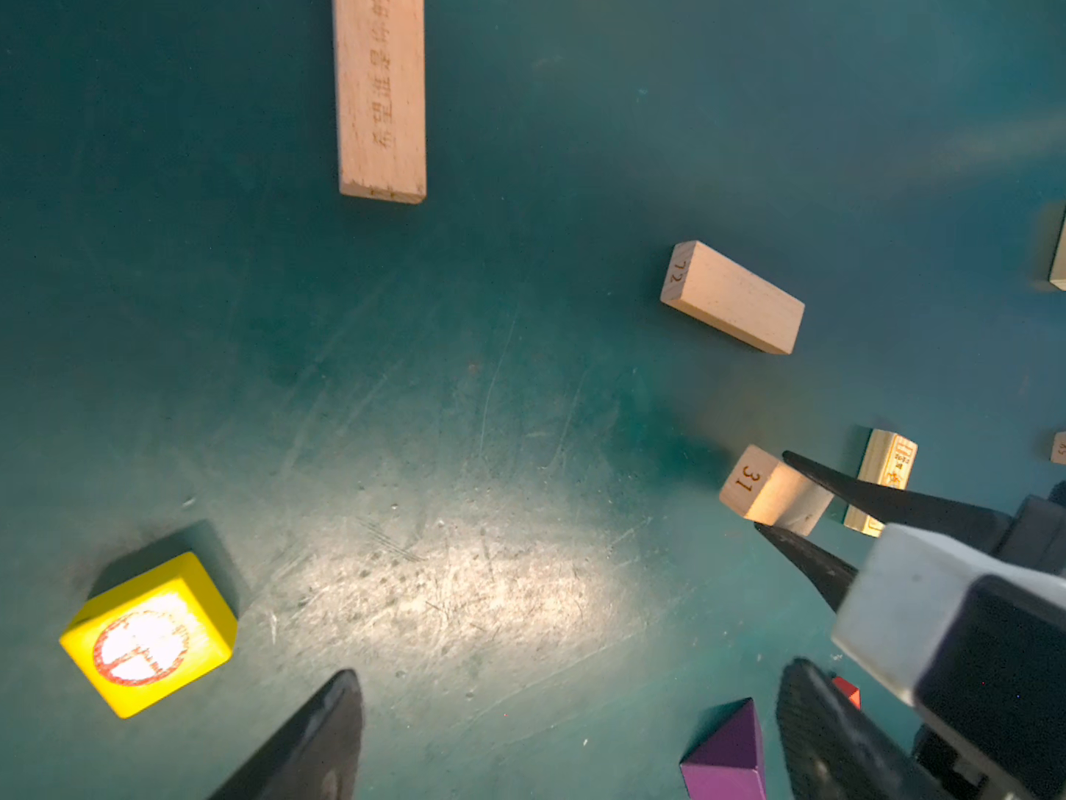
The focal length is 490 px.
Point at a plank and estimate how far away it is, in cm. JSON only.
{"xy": [381, 55], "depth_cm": 14.4}
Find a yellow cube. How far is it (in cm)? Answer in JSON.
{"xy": [145, 636], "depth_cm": 13.7}
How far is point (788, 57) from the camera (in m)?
0.234
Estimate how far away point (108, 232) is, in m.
0.134
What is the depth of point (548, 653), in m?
0.223
